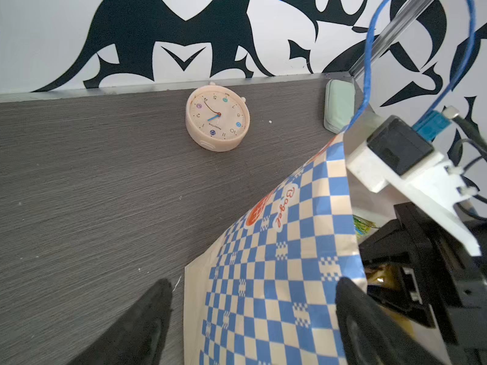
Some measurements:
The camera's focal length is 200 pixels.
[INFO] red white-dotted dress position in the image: not found
[INFO] the checked paper bag @ column 268, row 284 left/right of gripper: right
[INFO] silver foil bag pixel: not in frame
[INFO] cream alarm clock position in the image: column 217, row 116
